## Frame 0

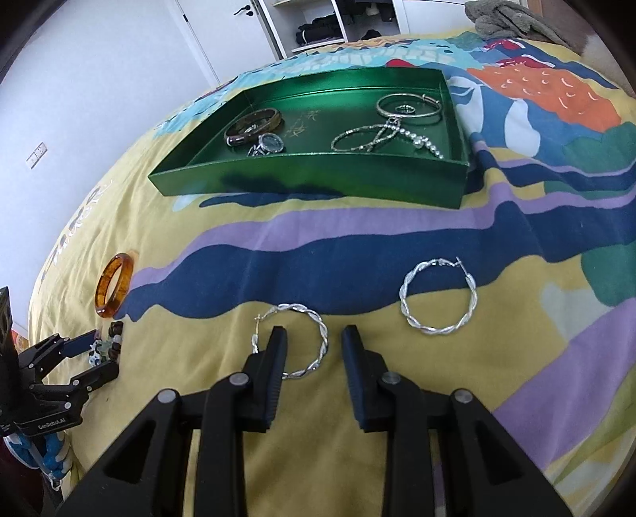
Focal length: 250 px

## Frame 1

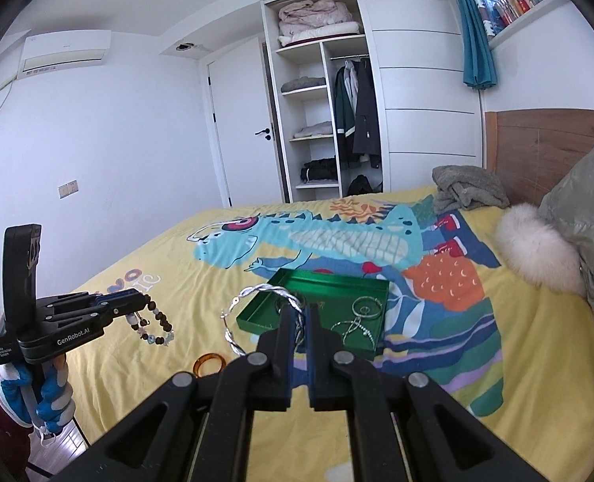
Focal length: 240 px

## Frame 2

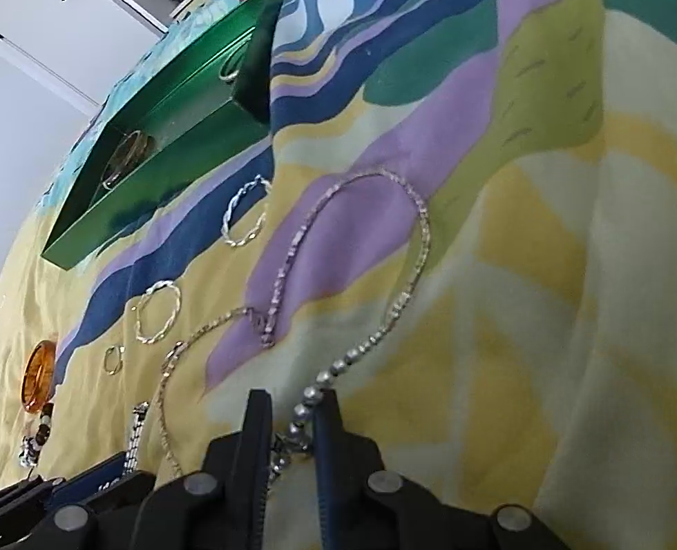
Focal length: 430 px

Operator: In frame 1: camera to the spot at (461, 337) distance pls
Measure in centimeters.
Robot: 35.0
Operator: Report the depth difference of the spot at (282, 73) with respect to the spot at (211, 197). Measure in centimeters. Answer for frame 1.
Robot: -107.8
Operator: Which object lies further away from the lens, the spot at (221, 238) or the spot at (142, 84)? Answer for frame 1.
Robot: spot at (142, 84)
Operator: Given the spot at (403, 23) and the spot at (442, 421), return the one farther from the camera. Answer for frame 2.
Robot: spot at (403, 23)
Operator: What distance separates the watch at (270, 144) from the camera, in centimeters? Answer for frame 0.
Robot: 19.8
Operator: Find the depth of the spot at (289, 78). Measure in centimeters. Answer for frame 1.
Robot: 168.4
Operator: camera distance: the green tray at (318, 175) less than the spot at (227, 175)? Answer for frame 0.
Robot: yes
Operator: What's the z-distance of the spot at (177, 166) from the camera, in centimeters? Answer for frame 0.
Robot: 24.9
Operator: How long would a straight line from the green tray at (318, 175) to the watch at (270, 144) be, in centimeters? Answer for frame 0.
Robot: 8.3
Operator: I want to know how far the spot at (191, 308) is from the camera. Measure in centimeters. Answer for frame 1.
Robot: 59.9
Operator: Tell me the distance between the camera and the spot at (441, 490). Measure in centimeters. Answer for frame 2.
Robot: 9.1
